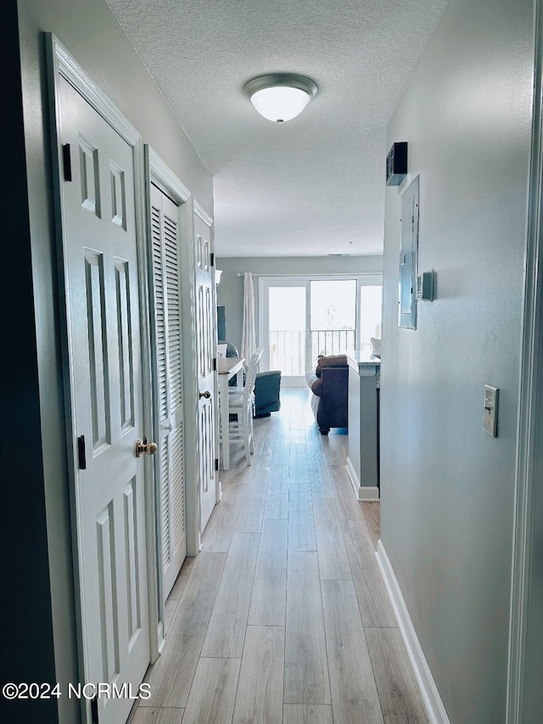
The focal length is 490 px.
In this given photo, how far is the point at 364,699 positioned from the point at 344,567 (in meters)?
0.98

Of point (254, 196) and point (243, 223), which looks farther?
point (243, 223)

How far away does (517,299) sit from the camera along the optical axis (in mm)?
1039

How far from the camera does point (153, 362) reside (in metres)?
1.99

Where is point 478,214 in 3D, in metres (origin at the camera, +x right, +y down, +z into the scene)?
(0.54, -0.39, 1.28)

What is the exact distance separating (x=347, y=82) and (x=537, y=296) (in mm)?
1597

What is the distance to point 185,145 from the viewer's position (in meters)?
2.71

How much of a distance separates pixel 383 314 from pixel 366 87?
45.2 inches

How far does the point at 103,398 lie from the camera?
1.47m

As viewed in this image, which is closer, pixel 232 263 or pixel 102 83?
pixel 102 83

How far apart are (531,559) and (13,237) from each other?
1273 millimetres

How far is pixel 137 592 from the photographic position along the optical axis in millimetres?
1817

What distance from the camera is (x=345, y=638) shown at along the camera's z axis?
2.13 meters

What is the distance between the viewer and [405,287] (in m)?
2.20

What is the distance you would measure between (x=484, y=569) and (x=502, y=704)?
28cm

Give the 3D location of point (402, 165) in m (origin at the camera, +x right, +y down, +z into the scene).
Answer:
(0.59, -0.88, 2.20)

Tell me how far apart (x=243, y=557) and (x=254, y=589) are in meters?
0.36

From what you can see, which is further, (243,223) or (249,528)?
(243,223)

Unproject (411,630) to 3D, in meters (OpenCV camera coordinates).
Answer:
(0.58, 1.10, 2.02)

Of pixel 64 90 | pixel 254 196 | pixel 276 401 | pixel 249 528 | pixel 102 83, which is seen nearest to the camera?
pixel 64 90

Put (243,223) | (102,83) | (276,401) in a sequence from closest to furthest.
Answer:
1. (102,83)
2. (243,223)
3. (276,401)

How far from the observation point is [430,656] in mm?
1745

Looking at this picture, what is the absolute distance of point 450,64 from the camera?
1546 millimetres
